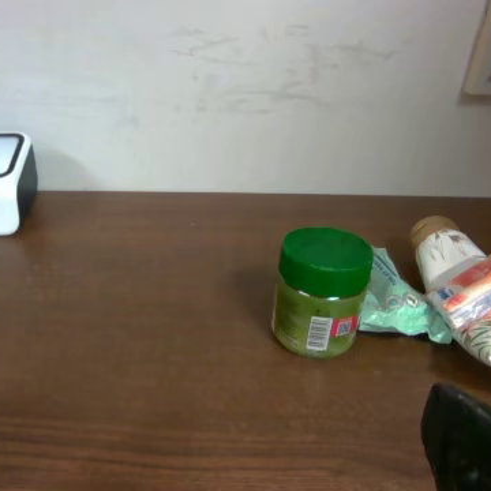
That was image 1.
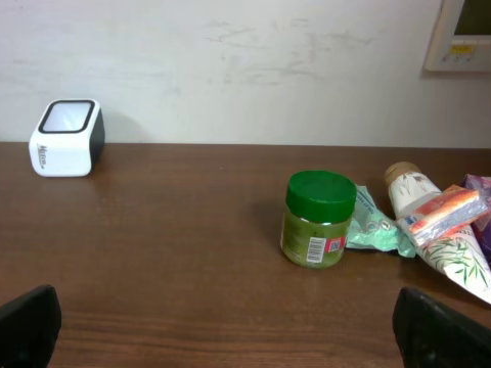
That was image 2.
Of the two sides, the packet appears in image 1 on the right.
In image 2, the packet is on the right.
